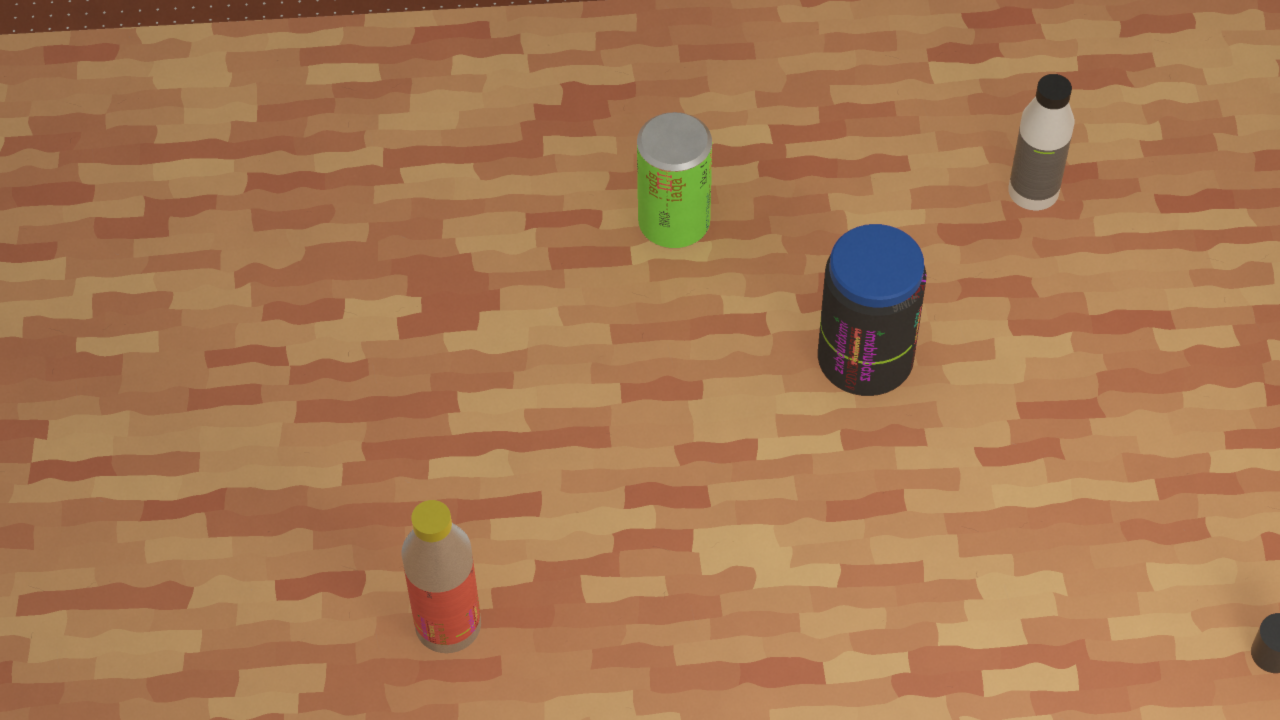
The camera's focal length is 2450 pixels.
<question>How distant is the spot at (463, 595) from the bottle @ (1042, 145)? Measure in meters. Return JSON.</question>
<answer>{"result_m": 0.67}</answer>
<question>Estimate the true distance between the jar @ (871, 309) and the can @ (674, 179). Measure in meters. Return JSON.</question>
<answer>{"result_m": 0.23}</answer>
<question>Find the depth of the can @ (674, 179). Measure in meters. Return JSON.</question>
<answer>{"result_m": 2.14}</answer>
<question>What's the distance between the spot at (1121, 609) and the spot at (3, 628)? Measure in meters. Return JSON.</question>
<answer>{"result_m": 0.92}</answer>
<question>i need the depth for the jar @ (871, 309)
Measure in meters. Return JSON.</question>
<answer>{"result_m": 2.03}</answer>
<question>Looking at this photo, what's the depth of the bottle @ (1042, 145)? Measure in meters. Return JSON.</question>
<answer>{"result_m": 2.17}</answer>
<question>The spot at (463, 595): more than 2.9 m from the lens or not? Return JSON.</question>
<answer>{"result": false}</answer>
